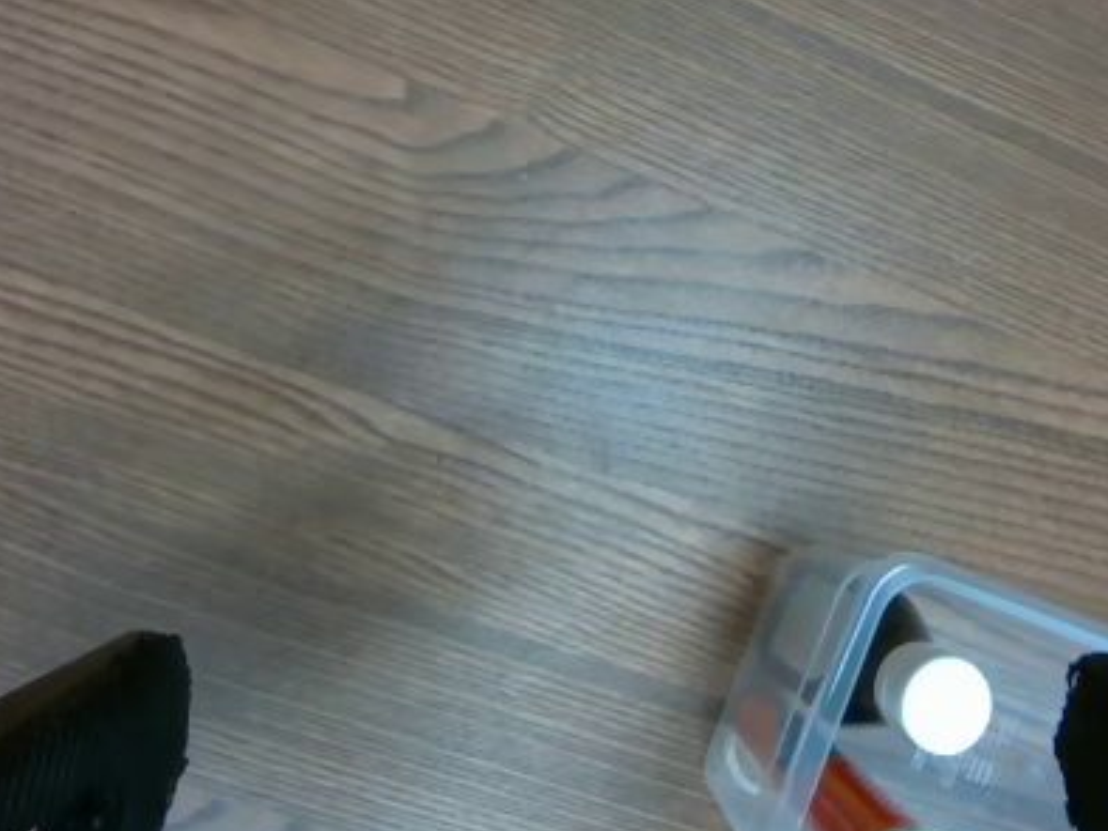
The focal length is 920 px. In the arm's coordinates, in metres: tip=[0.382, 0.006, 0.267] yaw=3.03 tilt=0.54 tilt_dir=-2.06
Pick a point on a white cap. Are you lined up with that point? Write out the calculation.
White cap: at (934, 697)
Spot straight below the gripper: (470, 477)
Offset right in the picture ≈ 0.133 m
Offset up in the picture ≈ -0.059 m
Picture right, in the arm's axes = (cos(yaw), sin(yaw)) = (cos(3.03), sin(3.03)) = (-0.994, 0.111)
Picture up, in the arm's axes = (-sin(yaw), cos(yaw)) = (-0.111, -0.994)
Move = offset right · picture right + offset up · picture up = 0.133 · (-0.994, 0.111) + (-0.059) · (-0.111, -0.994) = (-0.126, 0.073) m
New position = tip + move = (0.382, 0.006) + (-0.126, 0.073) = (0.256, 0.079) m
Length of the move = √((-0.126)² + 0.073²) = 0.146 m
Lined up (within 0.02 m)? 0.146 ≥ 0.02, so no
